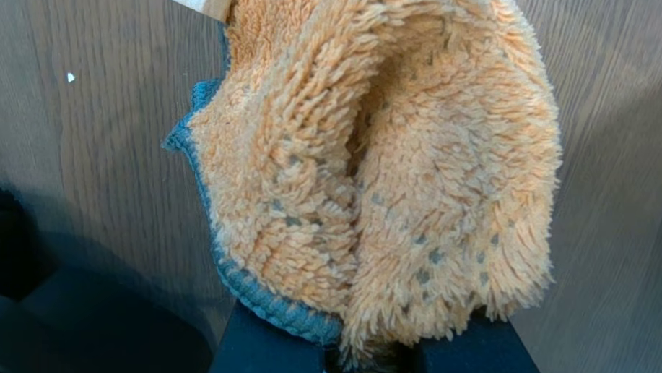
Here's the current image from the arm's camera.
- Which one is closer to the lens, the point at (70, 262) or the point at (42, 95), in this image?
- the point at (42, 95)
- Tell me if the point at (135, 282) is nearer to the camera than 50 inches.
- yes
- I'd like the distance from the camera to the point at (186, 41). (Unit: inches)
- 15.4 inches
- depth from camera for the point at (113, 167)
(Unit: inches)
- 17.6 inches
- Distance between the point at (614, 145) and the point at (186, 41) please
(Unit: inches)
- 15.7 inches
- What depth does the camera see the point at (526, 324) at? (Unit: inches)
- 21.2 inches
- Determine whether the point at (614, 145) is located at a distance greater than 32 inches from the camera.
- no
